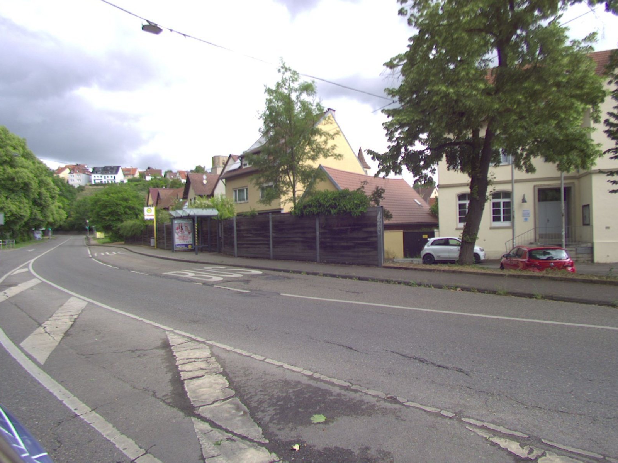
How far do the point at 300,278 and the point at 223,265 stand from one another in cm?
567

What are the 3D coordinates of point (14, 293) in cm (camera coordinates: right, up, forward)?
(-778, -160, 1030)

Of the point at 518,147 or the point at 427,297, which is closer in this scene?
the point at 427,297

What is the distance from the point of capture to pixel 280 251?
1707cm

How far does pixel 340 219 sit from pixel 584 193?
1559cm

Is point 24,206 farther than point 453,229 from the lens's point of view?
Yes

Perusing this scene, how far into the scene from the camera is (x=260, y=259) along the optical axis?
18.3 m

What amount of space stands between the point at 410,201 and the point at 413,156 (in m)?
21.5

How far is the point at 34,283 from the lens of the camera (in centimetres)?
1269

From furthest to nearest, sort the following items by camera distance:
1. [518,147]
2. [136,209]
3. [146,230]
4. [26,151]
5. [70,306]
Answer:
[26,151] → [136,209] → [146,230] → [518,147] → [70,306]

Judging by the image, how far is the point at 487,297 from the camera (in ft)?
26.9

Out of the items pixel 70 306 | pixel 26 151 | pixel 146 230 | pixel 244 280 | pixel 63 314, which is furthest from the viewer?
pixel 26 151

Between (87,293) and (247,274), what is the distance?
515 cm

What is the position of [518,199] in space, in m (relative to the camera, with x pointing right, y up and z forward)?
(12.56, 1.86, 22.98)

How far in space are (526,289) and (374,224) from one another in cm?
576

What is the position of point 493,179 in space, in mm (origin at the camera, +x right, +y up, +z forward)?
(6330, 1741, 13150)

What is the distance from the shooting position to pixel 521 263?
13.9 m

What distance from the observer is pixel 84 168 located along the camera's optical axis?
1398 inches

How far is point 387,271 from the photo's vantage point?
12.4 meters

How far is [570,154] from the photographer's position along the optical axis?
1343 centimetres

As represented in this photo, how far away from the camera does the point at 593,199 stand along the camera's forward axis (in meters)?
19.4

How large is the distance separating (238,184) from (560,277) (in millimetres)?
31532
